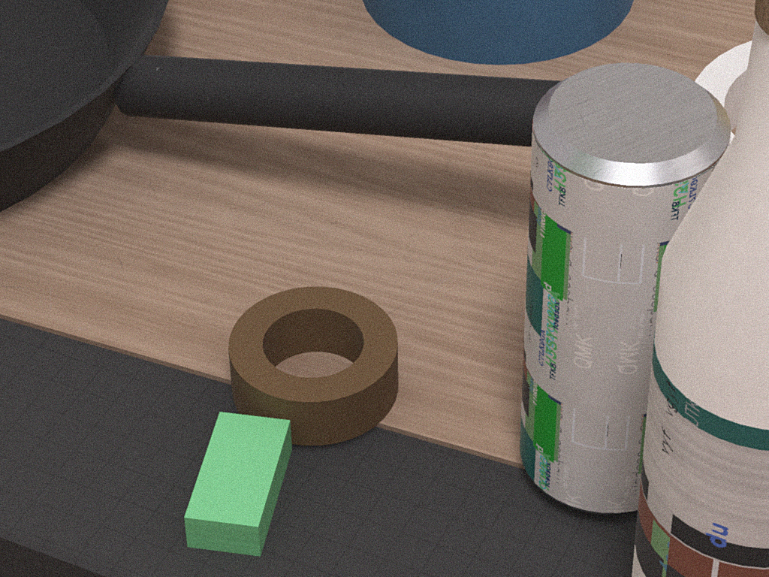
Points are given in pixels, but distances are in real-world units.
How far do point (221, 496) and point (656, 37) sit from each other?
29.4cm

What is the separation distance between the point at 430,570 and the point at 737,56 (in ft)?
0.824

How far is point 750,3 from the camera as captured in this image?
0.850 m

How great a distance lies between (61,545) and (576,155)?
7.92 inches

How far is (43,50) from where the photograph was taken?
82.5 centimetres

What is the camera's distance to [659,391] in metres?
0.536

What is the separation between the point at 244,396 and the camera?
2.202 ft

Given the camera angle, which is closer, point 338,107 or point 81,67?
point 338,107

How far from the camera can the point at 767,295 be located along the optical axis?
495 millimetres

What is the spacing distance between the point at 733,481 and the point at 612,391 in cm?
8.3

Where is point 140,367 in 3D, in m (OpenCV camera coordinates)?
(-0.080, 0.026, 0.701)

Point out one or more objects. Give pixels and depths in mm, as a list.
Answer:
- block (239, 484): 643 mm

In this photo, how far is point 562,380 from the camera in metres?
0.613

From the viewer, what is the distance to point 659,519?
55.9cm

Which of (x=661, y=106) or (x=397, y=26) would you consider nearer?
(x=661, y=106)

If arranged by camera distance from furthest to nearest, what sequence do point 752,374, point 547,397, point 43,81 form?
1. point 43,81
2. point 547,397
3. point 752,374

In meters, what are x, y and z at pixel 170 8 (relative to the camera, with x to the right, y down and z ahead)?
(-0.085, -0.111, 0.853)

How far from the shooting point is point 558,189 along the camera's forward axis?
0.571 meters
